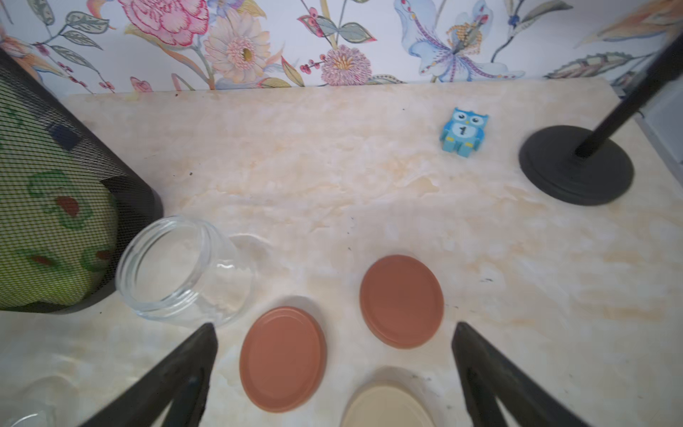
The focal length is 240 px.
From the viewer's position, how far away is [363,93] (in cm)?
44.1

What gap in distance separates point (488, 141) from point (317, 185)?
26.0 centimetres

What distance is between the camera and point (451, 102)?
40.9 centimetres

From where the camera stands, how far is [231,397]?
233 millimetres

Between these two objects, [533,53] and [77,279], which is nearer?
[77,279]

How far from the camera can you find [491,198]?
0.305 metres

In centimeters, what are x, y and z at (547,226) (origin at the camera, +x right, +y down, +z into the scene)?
(25.1, 2.3, 27.9)

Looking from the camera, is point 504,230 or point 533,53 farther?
point 533,53

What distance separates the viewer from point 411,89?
1.423 ft

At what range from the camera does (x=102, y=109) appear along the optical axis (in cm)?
52.4

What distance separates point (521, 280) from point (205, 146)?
1.607ft

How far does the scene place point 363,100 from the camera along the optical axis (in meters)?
0.434

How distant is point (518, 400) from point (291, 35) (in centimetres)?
46.6

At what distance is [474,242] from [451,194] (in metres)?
0.065

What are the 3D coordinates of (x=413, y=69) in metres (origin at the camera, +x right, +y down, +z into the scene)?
(0.139, -0.217, 0.412)

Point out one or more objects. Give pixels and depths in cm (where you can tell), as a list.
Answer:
- beige lid [386, 406]: 20.2 cm
- jar [181, 269]

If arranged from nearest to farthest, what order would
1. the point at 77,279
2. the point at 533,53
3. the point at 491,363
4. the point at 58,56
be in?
the point at 491,363 → the point at 77,279 → the point at 533,53 → the point at 58,56

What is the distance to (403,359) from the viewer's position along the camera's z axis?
0.764 feet
